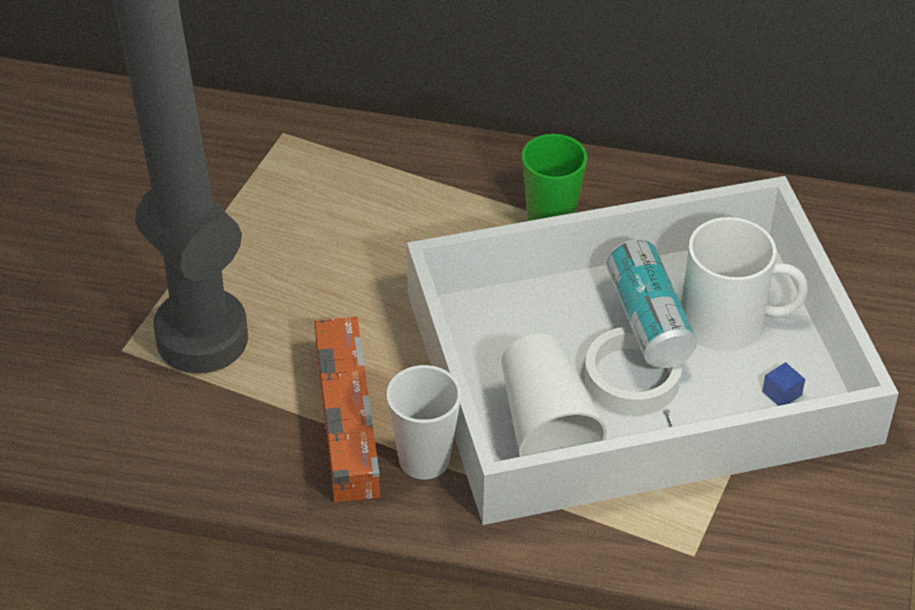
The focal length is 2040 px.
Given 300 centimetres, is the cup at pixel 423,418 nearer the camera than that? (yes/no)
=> Yes.
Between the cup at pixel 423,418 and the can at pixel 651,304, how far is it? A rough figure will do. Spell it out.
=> Twenty-five centimetres.
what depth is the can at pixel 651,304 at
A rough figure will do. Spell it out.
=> One hundred ninety-seven centimetres.
